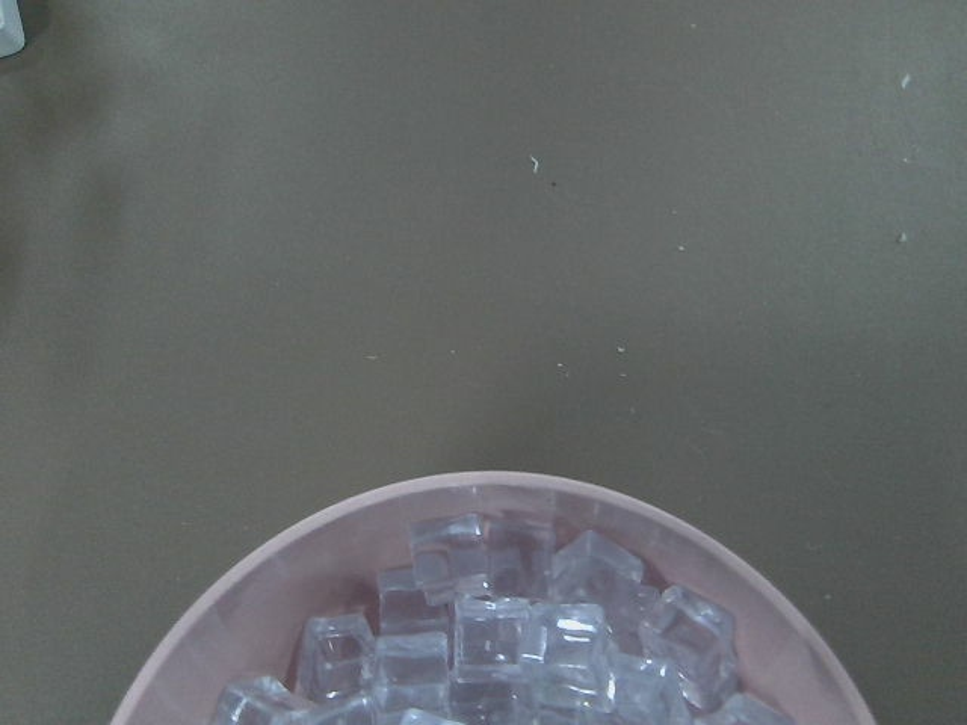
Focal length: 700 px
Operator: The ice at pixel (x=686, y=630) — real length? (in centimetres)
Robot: 3.1 centimetres
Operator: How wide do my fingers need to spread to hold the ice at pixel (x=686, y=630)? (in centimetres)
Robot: 2.2 centimetres
